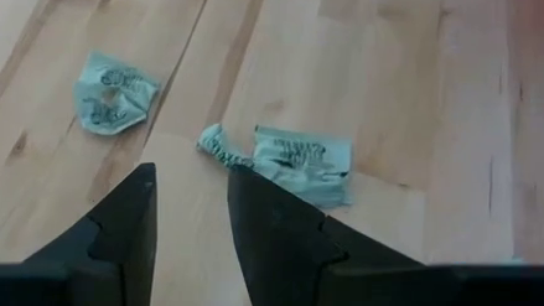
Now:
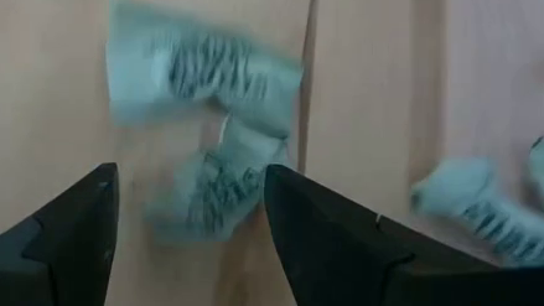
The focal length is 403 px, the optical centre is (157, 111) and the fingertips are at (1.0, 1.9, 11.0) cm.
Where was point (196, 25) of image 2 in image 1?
[122, 65]
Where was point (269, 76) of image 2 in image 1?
[142, 85]
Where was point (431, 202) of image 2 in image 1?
[200, 139]
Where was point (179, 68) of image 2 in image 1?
[107, 76]
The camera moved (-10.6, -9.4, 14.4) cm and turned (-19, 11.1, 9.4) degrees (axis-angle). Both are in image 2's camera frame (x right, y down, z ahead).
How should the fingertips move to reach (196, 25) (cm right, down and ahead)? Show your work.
Same point in image 1: (122, 65)
Lens distortion: small
Without the rotation = (122, 65) rotated by (19, -11.1, -9.4) degrees = (13, -72)
Disparity in x = 13 - 196 = -183 px
Pixels from centre = 13 - 157 = -144 px
Depth = (focal length × move right - pixels from centre × move ahead) / disparity = (403 × (-10.6) - (-144) × 14.4) / (-183) = (-4271.8 - (-2073.6)) / (-183) = -2198.2 / (-183) = 12.0 cm
Right of the camera = (x - centre x) × depth / focal length = (196 - 157) × 12.0 / 403 = 1.2 cm
Down from the camera = (y - centre y) × depth / focal length = (25 - 111) × 12.0 / 403 = -2.6 cm
From the fingertips = (right, down, depth) - fingertips = (1.2, -2.6, 12.0) - (1.0, 1.9, 11.0) = (0.2, -4.5, 1.0) cm
Between the fingers? no
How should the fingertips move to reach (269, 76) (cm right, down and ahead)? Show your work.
Same point in image 1: (142, 85)
Lens distortion: small
Without the rotation = (142, 85) rotated by (19, -11.1, -9.4) degrees = (41, -50)
Disparity in x = 41 - 269 = -228 px
Pixels from centre = 41 - 157 = -116 px
Depth = (focal length × move right - pixels from centre × move ahead) / disparity = (403 × (-10.6) - (-116) × 14.4) / (-228) = (-4271.8 - (-1670.4)) / (-228) = -2601.4 / (-228) = 11.4 cm
Right of the camera = (x - centre x) × depth / focal length = (269 - 157) × 11.4 / 403 = 3.2 cm
Down from the camera = (y - centre y) × depth / focal length = (76 - 111) × 11.4 / 403 = -1.0 cm
From the fingertips = (right, down, depth) - fingertips = (3.2, -1.0, 11.4) - (1.0, 1.9, 11.0) = (2.2, -2.9, 0.4) cm
Between the fingers? no
